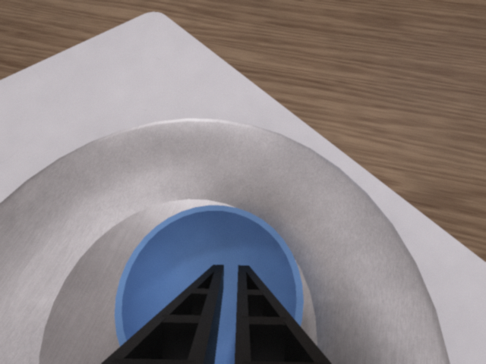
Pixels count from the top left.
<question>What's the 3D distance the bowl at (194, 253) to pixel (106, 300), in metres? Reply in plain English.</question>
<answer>The vector from the bowl at (194, 253) to pixel (106, 300) has a length of 0.051m.</answer>
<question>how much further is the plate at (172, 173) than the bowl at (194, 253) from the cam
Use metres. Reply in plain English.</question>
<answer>How much farther the plate at (172, 173) is than the bowl at (194, 253) from the camera: 0.024m.</answer>
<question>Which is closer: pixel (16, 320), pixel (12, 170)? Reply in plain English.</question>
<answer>Between pixel (16, 320) and pixel (12, 170), the one closer to the camera is pixel (16, 320).</answer>
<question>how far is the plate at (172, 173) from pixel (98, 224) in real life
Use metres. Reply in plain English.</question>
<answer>The real-world distance between pixel (98, 224) and the plate at (172, 173) is approximately 0.052m.</answer>
